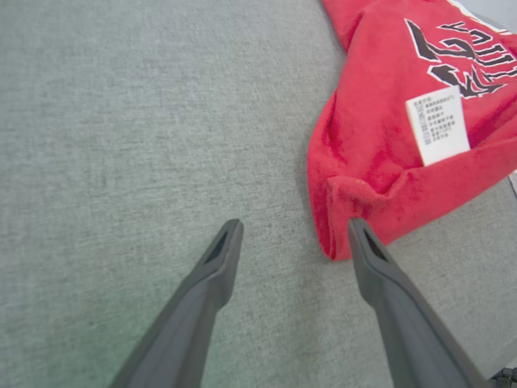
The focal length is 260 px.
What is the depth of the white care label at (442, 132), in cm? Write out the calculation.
Real size ≈ 3.1 cm
Edges: (430, 93), (450, 156)
Apparent size = √((450 - 430)² + (156 - 93)²) = 66 px
Distance from the camera = focal length · real size / apparent size = 260 · 3.1 / 66 = 12.2 cm
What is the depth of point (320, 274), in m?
0.118
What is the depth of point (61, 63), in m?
0.120
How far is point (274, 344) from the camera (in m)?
0.102
